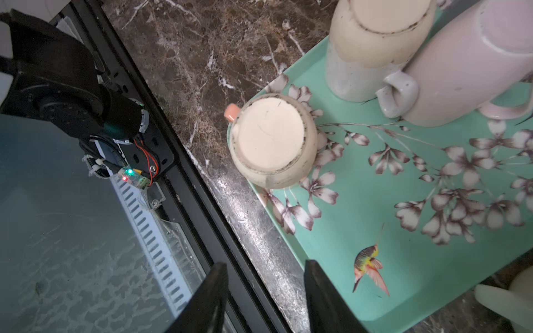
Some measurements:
How do I reposition the tool tip sideways and up or down so it's aimed at the cream mug at (x=273, y=133) in centimeters? A rough figure will do.
Right by 1 centimeter, up by 4 centimeters.
Tool tip moves 17 centimeters along its heading. Still short of the cream mug at (x=273, y=133) afterwards? Write 1 for yes and 0 for no.
0
